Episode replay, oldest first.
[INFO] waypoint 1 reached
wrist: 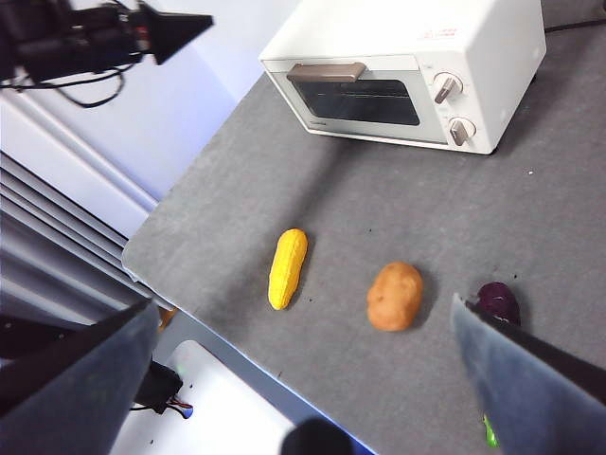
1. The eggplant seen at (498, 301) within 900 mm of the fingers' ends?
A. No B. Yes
B.
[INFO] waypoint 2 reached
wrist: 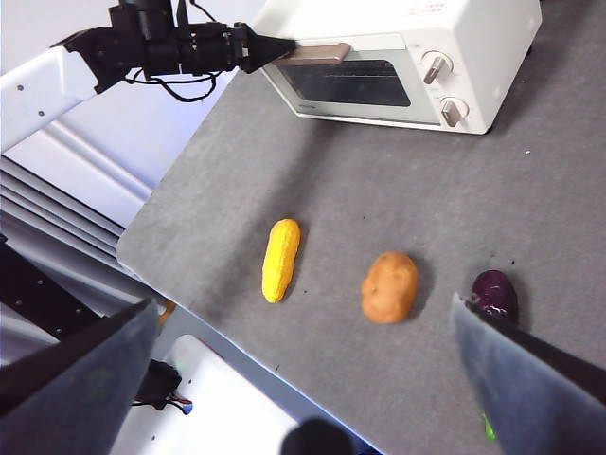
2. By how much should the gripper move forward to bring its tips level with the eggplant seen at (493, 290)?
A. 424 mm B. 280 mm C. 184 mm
B.
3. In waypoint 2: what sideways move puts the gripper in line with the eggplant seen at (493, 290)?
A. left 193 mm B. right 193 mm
B.
